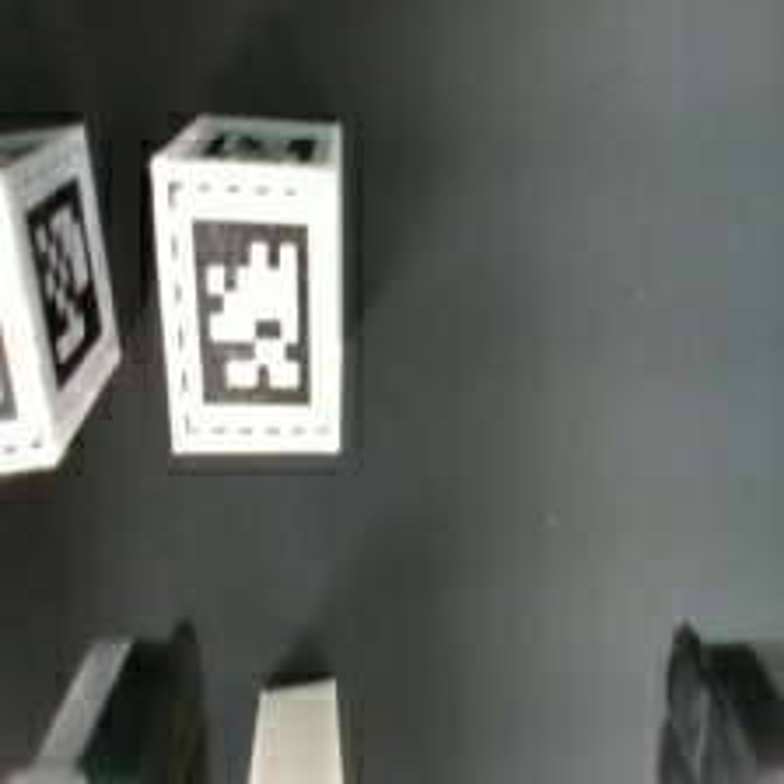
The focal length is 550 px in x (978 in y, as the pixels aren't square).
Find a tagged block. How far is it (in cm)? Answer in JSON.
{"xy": [246, 211], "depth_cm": 9.9}
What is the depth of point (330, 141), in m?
0.116
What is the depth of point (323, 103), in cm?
12.5
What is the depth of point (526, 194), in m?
0.133
